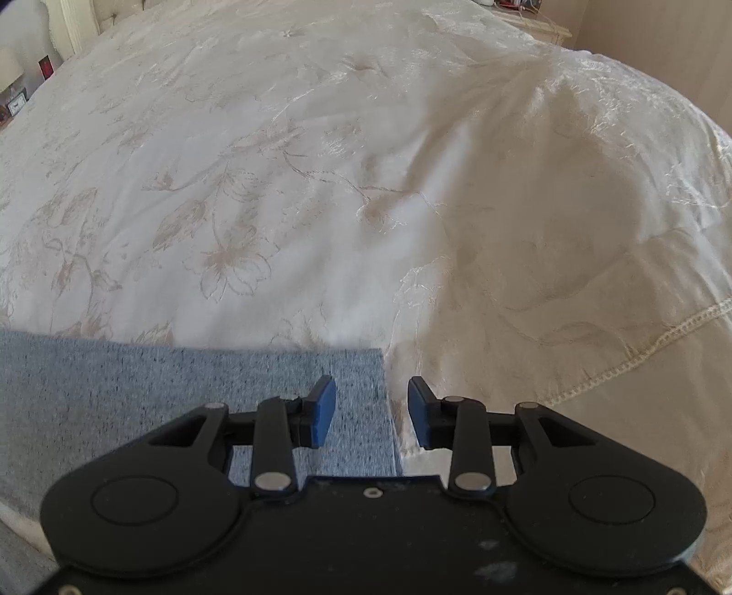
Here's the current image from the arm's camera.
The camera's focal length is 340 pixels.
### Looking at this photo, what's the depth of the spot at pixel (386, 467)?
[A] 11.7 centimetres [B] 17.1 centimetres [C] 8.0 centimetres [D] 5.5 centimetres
[B]

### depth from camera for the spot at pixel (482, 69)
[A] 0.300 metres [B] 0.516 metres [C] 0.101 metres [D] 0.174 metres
[A]

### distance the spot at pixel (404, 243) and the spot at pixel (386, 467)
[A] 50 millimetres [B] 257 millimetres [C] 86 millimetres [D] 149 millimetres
[D]

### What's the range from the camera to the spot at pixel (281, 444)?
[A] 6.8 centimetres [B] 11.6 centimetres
[A]

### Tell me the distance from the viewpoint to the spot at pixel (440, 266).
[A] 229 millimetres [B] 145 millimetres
[A]

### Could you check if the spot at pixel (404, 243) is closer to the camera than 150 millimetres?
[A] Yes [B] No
[B]

